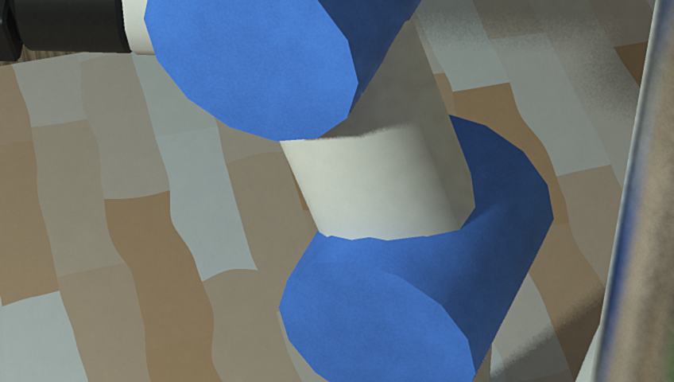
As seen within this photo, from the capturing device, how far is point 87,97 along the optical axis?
107.7 cm

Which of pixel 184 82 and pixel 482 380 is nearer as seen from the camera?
pixel 184 82

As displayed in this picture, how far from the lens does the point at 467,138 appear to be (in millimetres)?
771

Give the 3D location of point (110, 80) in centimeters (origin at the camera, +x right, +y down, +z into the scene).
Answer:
(-12.0, -5.8, 108.6)

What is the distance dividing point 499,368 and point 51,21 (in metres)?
0.279

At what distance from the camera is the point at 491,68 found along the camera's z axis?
1.091m

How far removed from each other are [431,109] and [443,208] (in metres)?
0.037

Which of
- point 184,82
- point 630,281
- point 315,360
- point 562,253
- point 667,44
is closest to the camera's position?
point 667,44

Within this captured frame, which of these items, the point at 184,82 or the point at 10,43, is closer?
the point at 184,82

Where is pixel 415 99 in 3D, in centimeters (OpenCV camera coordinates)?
(2.7, -3.2, 71.4)

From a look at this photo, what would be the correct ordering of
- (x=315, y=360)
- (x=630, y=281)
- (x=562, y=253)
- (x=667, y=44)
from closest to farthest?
1. (x=667, y=44)
2. (x=630, y=281)
3. (x=315, y=360)
4. (x=562, y=253)

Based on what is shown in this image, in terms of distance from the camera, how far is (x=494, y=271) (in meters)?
0.749

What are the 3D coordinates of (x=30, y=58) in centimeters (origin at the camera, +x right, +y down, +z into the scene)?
(-34.8, -15.0, 234.0)

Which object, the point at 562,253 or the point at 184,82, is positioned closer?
the point at 184,82

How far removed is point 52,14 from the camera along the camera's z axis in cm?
79.7

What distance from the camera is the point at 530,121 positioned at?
1.062m

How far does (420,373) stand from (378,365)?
17 mm

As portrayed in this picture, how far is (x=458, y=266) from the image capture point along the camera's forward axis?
73.5 centimetres

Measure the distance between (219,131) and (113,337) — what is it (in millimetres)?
145

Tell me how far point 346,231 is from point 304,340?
2.16 inches

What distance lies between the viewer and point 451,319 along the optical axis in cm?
72.6

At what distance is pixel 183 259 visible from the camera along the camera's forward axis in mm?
996

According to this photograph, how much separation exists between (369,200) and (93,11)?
0.480 ft
